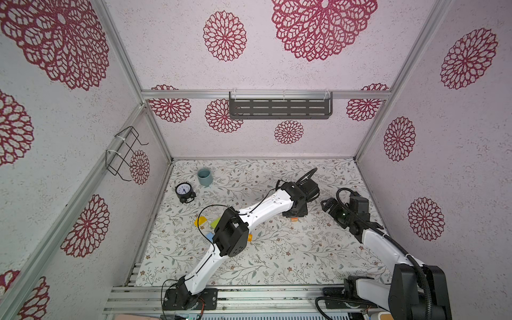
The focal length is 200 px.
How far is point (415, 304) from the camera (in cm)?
41.3
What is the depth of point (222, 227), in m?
0.58
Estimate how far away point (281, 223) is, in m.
0.96
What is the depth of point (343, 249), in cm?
88.2
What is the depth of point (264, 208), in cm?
58.9
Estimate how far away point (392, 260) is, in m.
0.49
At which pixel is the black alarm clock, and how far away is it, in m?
(184, 191), 1.050 m
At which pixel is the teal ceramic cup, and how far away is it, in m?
(205, 178), 1.058 m
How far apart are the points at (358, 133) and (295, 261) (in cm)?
80.7
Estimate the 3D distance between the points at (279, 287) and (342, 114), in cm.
89.8
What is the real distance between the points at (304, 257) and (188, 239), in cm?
52.7
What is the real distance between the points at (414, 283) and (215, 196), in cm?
85.9
